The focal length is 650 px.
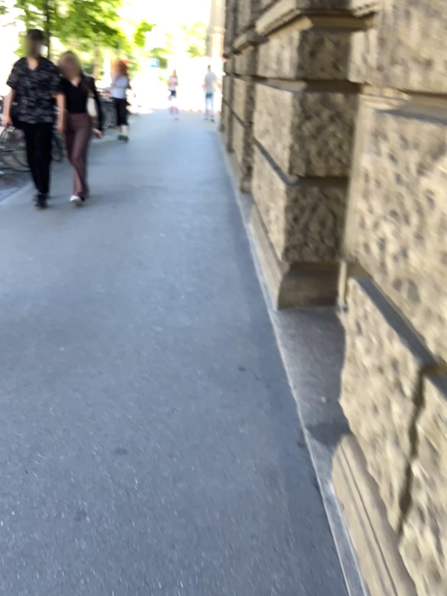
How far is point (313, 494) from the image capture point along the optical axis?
2.23 meters

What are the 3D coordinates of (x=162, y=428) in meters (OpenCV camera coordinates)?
(-0.24, 0.52, 2.60)

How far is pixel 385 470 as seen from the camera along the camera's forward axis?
65.8 inches

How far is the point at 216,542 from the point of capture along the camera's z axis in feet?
6.56

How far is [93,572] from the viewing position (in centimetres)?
187

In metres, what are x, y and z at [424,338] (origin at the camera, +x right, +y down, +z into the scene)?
(0.43, 0.09, 1.42)

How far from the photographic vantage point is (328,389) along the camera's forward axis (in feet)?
9.57

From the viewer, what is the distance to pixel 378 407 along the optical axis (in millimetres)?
1709

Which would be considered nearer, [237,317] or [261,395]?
[261,395]

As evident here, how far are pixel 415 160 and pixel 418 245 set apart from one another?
0.63ft

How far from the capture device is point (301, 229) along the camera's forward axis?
374cm

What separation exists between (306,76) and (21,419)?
7.50ft

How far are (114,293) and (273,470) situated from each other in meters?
2.06

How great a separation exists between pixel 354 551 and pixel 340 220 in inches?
83.0

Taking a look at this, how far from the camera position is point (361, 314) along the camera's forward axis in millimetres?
1913

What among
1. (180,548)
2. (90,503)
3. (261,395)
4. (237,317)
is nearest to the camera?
(180,548)

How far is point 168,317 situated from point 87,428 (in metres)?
1.25

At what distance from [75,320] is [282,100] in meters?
2.09

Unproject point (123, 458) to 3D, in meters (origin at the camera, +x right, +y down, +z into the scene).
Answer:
(-0.37, 0.59, 2.40)

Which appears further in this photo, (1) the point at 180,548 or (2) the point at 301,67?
(2) the point at 301,67

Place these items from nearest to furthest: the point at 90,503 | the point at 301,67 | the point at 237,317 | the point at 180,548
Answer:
the point at 180,548 < the point at 90,503 < the point at 301,67 < the point at 237,317

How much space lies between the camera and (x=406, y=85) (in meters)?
1.52

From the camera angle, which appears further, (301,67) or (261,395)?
(301,67)
